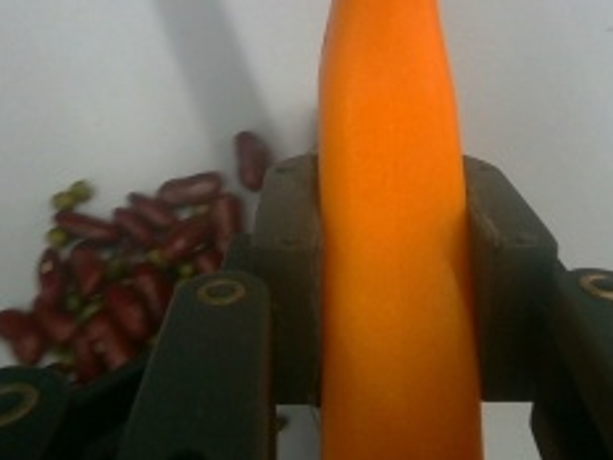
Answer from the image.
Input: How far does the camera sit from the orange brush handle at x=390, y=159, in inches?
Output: 3.0
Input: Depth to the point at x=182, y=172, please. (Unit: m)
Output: 0.148
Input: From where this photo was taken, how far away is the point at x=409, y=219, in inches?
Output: 3.1
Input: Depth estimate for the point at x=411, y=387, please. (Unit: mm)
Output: 76
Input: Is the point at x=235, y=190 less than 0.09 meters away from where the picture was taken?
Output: Nope.
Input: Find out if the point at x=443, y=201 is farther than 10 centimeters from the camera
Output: Nope.
